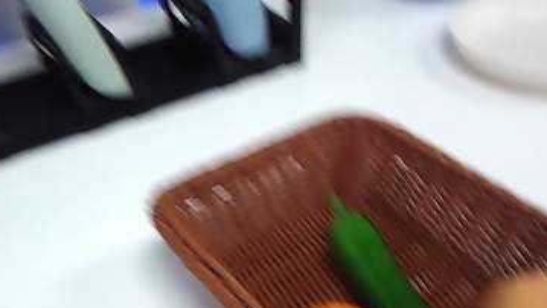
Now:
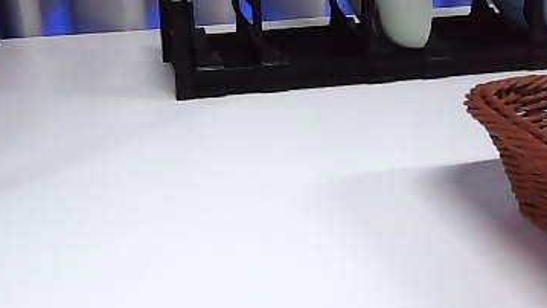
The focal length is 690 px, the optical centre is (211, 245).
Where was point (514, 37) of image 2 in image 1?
[204, 61]
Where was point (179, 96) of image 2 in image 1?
out of view
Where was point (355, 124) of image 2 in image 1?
[77, 192]
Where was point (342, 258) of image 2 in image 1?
out of view
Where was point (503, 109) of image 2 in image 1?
[172, 220]
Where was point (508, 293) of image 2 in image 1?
out of view
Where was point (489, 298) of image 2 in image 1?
out of view
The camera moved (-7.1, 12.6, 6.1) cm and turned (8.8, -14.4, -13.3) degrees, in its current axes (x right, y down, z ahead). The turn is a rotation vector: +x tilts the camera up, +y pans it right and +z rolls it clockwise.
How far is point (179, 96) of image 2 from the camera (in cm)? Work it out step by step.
Match in image 1: out of view, so can't triangulate
Estimated depth ≈ 56.3 cm
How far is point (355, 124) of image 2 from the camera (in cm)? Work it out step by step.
Match in image 1: (77, 192)
Lens distortion: small
Corrected for the turn = (77, 192) rotated by (-8.8, 14.4, 13.3) degrees = (254, 289)
Shift in y = 289 − 124 = 165 px
Pixels from centre = 289 − 245 = 44 px
Depth = (focal length × move down − pixels from centre × move ahead) / shift = (690 × 12.6 − 44 × 6.1) / 165 = (8694 − 268.4) / 165 = 8425.6 / 165 = 51.1 cm
